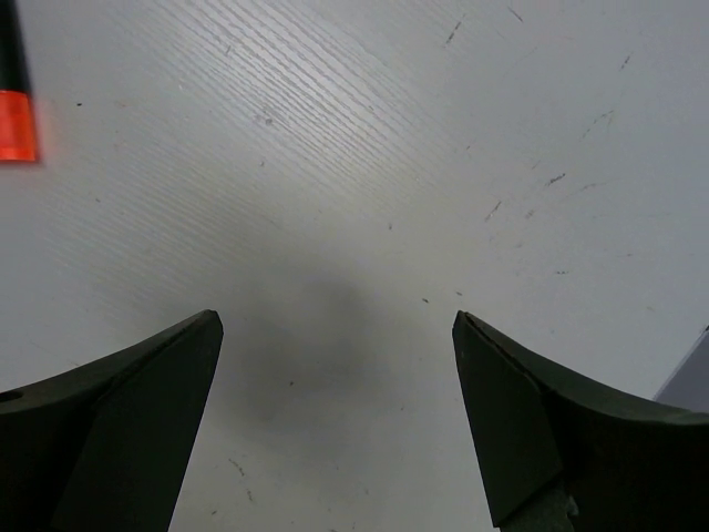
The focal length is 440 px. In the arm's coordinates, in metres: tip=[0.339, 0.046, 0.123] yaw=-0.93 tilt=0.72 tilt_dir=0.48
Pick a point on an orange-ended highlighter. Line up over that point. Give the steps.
Orange-ended highlighter: pixel (18, 143)
Going straight down, the gripper lands at: (318, 267)
Error right in the image ~ -0.150 m
Error up in the image ~ 0.066 m
Image right, in the arm's axes = (cos(yaw), sin(yaw)) = (cos(-0.93), sin(-0.93)) = (0.598, -0.802)
Image up, in the arm's axes = (-sin(yaw), cos(yaw)) = (0.802, 0.598)
Move = error right * image right + error up * image up = -0.150 * (0.598, -0.802) + 0.066 * (0.802, 0.598) = (-0.037, 0.160) m
Target = tip + move = (0.339, 0.046) + (-0.037, 0.160) = (0.302, 0.206) m
Length of the move = sqrt((-0.037)**2 + 0.160**2) = 0.164 m
Lined up already (within 0.02 m)? 0.164 >= 0.02, so no
